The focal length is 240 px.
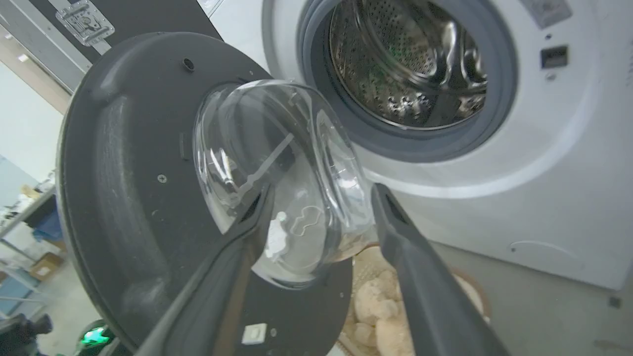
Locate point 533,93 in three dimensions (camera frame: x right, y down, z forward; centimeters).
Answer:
(26.9, -10.2, 29.0)

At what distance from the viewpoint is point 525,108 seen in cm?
31.0

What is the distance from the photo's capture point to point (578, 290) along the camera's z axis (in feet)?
1.36

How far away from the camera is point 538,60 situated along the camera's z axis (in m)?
0.26

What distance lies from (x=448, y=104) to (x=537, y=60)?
0.505 ft

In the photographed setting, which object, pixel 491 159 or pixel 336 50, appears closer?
pixel 491 159

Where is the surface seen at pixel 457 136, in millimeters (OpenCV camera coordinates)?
(244, -67, 417)

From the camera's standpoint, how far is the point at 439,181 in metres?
0.46

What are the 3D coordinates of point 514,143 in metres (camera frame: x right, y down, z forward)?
(0.297, -0.049, 0.356)

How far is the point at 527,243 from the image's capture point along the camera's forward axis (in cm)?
46.8

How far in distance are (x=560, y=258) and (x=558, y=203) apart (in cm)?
14.8

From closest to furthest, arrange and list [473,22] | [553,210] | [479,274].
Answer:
[473,22]
[553,210]
[479,274]

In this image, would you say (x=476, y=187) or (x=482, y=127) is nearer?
(x=482, y=127)

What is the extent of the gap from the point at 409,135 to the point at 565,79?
237 mm

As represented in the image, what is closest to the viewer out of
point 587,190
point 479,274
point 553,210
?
point 587,190

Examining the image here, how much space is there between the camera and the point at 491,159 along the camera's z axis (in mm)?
400

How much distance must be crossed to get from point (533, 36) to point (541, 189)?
25.3cm

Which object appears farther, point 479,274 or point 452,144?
point 479,274

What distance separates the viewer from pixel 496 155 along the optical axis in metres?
0.39

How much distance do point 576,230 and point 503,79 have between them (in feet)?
1.05

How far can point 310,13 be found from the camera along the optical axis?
388mm

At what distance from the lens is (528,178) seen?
1.240ft

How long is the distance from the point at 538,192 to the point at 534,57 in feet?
0.78
